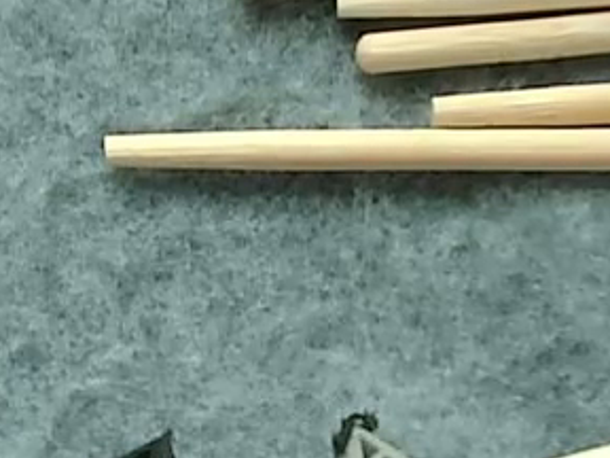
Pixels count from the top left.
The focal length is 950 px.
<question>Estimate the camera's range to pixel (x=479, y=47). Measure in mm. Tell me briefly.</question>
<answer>From the lens, pixel (x=479, y=47) is about 138 mm away.</answer>
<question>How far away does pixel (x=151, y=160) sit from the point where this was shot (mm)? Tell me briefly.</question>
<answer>In camera coordinates, pixel (x=151, y=160) has a depth of 135 mm.</answer>
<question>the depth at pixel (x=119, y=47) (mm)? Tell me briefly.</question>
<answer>The range from the camera to pixel (x=119, y=47) is 141 mm.</answer>
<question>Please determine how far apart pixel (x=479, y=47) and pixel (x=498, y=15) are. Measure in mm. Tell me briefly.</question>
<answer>The distance from pixel (x=479, y=47) to pixel (x=498, y=15) is 7 mm.</answer>
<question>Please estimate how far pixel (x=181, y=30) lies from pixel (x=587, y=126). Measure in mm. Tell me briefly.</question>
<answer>The vector from pixel (x=181, y=30) to pixel (x=587, y=126) has a length of 59 mm.</answer>
